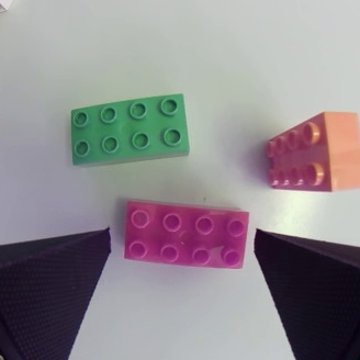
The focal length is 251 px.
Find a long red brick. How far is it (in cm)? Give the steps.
Position in the image: (186, 234)
Edges: (124, 230), (244, 240)
Apparent span = sqrt((244 - 124)**2 + (240 - 230)**2) = 120 px
Actual span ~ 6.2 cm
Distance = focal length * actual span / apparent span = 251 * 6.2 / 120 = 13.0 cm
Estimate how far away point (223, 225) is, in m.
0.124
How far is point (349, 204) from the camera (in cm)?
14.5
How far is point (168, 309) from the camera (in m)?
0.140
